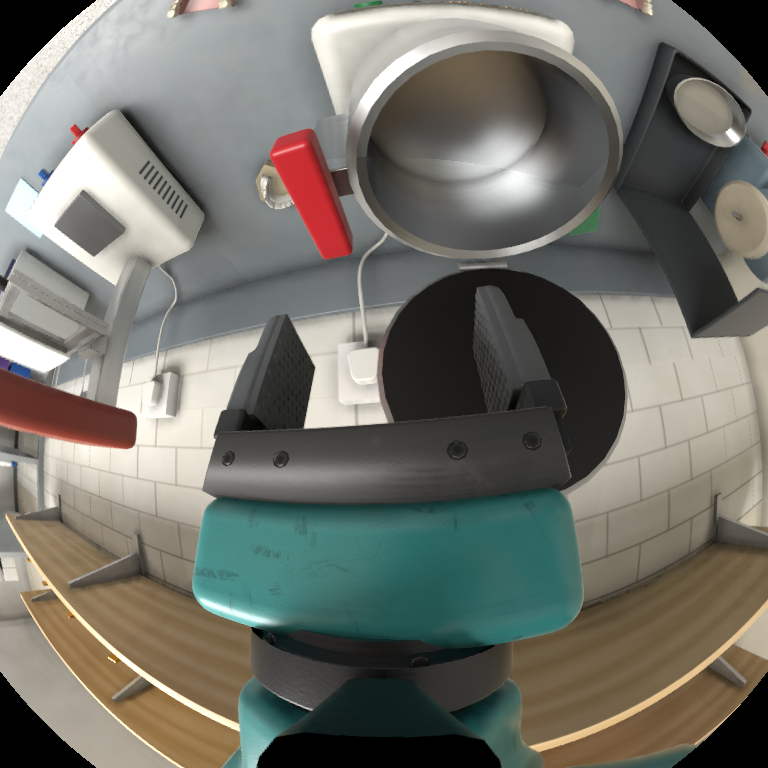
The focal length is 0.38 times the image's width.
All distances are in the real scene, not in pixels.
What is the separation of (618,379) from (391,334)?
177mm

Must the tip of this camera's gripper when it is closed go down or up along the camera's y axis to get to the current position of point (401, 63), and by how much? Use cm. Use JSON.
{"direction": "up", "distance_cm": 12.3}

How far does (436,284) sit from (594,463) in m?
0.18

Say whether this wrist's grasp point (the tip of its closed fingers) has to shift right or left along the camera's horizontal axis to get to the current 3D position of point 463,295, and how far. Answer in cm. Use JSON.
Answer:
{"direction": "right", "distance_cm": 6.3}

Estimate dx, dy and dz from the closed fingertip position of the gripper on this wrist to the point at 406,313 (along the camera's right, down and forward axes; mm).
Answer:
(17, -30, 88)

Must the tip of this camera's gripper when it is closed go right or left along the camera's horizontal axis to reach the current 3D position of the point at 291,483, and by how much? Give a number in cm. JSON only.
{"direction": "left", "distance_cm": 2.3}

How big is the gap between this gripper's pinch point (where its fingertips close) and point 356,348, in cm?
29.1

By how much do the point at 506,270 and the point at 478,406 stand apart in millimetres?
130

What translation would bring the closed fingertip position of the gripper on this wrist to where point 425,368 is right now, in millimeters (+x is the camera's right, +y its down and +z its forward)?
(27, 14, 65)

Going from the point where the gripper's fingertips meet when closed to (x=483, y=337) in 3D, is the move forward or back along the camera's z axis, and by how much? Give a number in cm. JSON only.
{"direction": "back", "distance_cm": 2.0}

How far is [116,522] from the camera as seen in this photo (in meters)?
0.44

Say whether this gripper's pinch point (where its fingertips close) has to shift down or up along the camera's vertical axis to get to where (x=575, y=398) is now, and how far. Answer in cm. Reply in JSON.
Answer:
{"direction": "down", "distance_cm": 3.4}

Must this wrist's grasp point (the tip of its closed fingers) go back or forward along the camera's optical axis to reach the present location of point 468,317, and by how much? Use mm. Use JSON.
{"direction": "forward", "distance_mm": 78}

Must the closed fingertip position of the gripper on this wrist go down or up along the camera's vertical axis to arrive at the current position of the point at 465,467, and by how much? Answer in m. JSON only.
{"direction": "down", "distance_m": 0.042}

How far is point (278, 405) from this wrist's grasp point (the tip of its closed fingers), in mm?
57

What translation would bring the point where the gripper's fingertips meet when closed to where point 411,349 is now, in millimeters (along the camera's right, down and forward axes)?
(19, 0, 73)

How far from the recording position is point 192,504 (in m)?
0.42

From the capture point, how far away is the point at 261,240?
41.1 cm

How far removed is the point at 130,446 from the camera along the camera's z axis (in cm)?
22.0

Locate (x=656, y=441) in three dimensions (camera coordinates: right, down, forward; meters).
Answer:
(0.460, 0.097, 0.327)
